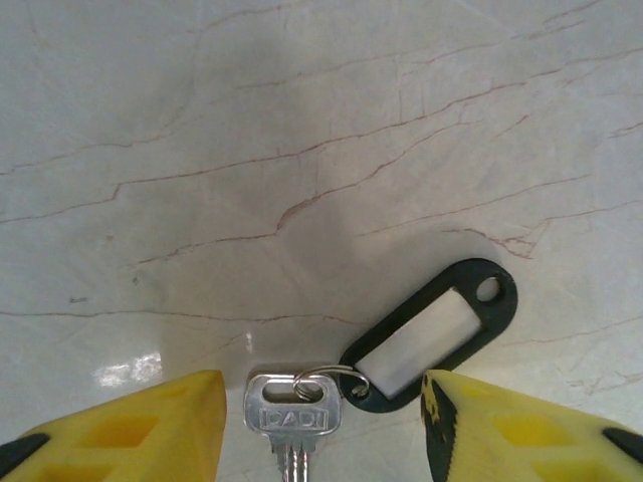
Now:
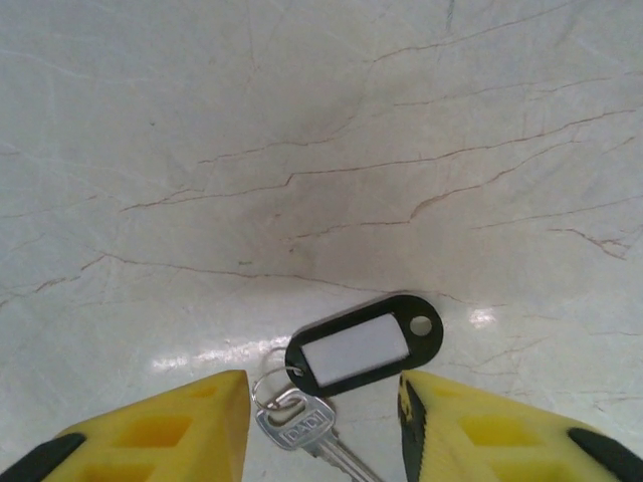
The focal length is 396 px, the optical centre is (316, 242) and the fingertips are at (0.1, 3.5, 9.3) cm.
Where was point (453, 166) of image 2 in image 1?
[321, 161]
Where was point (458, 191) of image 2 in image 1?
[331, 192]
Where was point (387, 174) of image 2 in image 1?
[239, 176]
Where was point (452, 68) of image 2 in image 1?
[303, 37]
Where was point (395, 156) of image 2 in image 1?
[246, 153]
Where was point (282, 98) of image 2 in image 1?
[88, 86]
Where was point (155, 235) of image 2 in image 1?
out of view
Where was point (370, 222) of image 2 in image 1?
[227, 238]
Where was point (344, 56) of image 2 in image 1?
[160, 25]
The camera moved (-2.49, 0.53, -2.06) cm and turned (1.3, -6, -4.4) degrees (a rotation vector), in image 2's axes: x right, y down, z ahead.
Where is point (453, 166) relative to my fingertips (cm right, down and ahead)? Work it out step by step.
Same point in image 1: (321, 161)
Lens distortion: small
With the camera's turn undone = (321, 161) rotated by (-1.3, 6, 4.4) degrees = (368, 172)
Disparity in x = 368 − 453 = -85 px
Pixels from centre = 368 − 316 = 52 px
Depth = (focal length × move right − pixels from centre × move ahead) / disparity = (396 × (-2.49) − 52 × (-2.06)) / (-85) = (-986.04 − (-107.12)) / (-85) = -878.92 / (-85) = 10.3 cm
Right of the camera = (x − centre x) × depth / focal length = (453 − 316) × 10.3 / 396 = 3.6 cm
Down from the camera = (y − centre y) × depth / focal length = (166 − 242) × 10.3 / 396 = -2.0 cm
Offset = (right, down, depth) − fingertips = (3.6, -2.0, 10.3) − (0.1, 3.5, 9.3) = (3.5, -5.5, 1.0) cm
If I closed now, would that point be between the fingertips? no
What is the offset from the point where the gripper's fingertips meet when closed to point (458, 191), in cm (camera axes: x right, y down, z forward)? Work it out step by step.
Same point in image 1: (331, 192)
Lens distortion: small
With the camera's turn undone = (331, 192) rotated by (-1.3, 6, 4.4) degrees = (376, 204)
Disparity in x = 376 − 458 = -82 px
Pixels from centre = 376 − 316 = 60 px
Depth = (focal length × move right − pixels from centre × move ahead) / disparity = (396 × (-2.49) − 60 × (-2.06)) / (-82) = (-986.04 − (-123.6)) / (-82) = -862.44 / (-82) = 10.5 cm
Right of the camera = (x − centre x) × depth / focal length = (458 − 316) × 10.5 / 396 = 3.8 cm
Down from the camera = (y − centre y) × depth / focal length = (191 − 242) × 10.5 / 396 = -1.4 cm
Offset = (right, down, depth) − fingertips = (3.8, -1.4, 10.5) − (0.1, 3.5, 9.3) = (3.7, -4.9, 1.2) cm
If I closed now, would that point be between the fingertips? no
